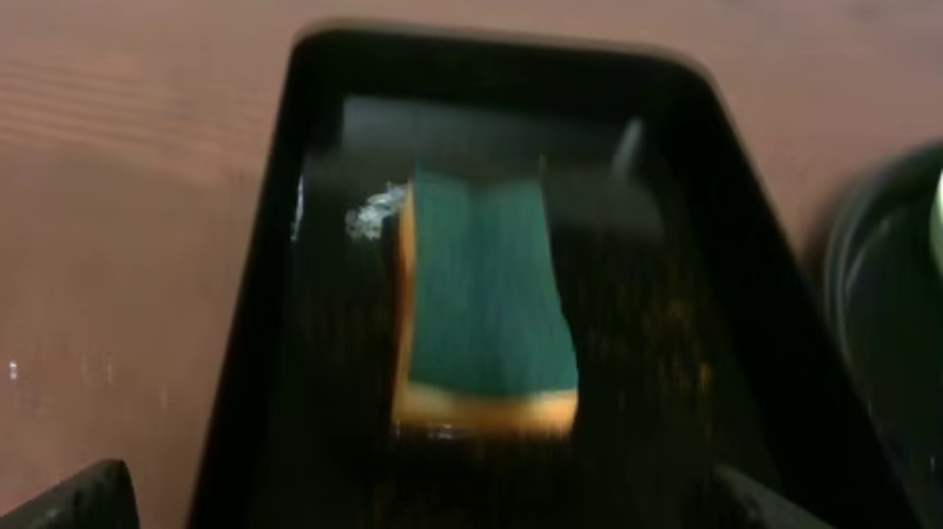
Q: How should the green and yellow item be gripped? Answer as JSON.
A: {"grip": "pinch it gently by its opposite sides", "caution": "it is soft and will squash if squeezed hard"}
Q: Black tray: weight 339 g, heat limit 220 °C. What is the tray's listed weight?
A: The tray's listed weight is 339 g.
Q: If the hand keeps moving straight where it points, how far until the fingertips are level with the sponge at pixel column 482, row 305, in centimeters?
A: I'd say 11.7 cm.
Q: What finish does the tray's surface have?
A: Shiny, with reflections
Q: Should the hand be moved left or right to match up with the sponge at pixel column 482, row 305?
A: Right, no doubt.
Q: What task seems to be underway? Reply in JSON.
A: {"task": "picking up or using a sponge in a black tray, probably for cleaning"}
